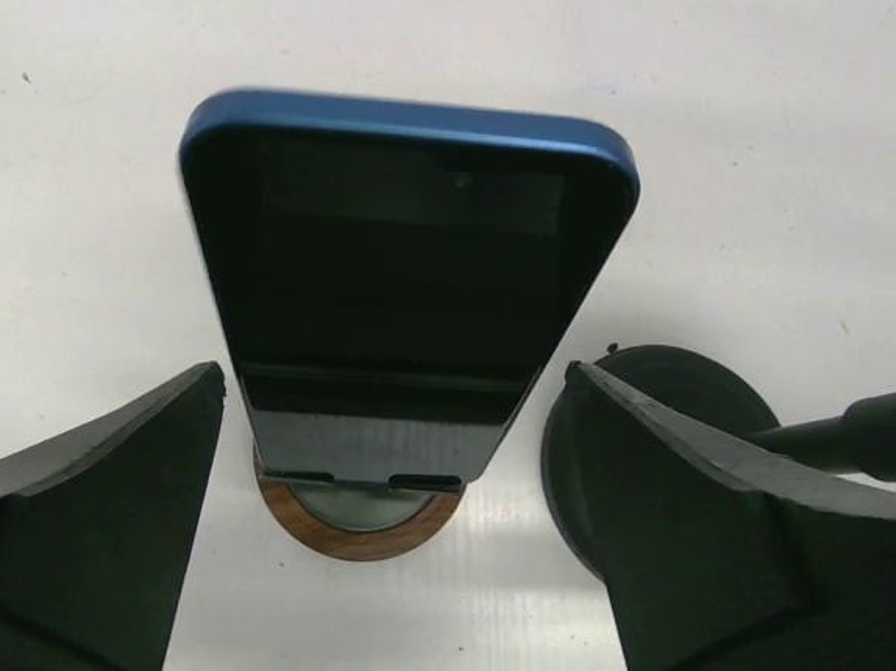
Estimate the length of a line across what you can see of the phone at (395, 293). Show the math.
Actual span: about 7.0 cm
Opposite edges: (210, 277), (577, 309)
Apparent span = sqrt((577 - 210)^2 + (309 - 277)^2) = 368 px
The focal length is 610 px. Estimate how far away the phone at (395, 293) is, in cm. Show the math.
Distance = focal length * actual span / apparent span = 610 * 7.0 / 368 = 11.6 cm
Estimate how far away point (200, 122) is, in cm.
8.7
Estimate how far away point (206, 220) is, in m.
0.102
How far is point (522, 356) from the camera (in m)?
0.133
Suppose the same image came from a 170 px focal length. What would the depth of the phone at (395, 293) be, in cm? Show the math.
Distance = focal length * actual span / apparent span = 170 * 7.0 / 368 = 3.2 cm
